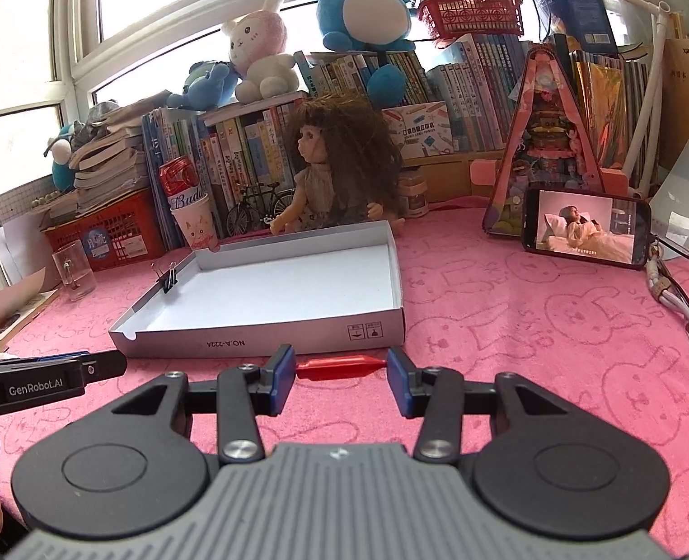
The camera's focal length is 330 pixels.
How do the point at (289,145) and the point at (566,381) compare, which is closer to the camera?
The point at (566,381).
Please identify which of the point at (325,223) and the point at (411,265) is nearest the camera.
The point at (411,265).
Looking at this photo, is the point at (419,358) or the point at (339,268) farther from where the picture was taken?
The point at (339,268).
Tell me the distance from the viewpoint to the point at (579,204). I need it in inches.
12.5 inches.
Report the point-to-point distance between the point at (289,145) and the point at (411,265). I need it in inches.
12.6 inches.
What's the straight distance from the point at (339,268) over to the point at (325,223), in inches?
5.9 inches.
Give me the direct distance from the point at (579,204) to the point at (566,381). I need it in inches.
9.3 inches.
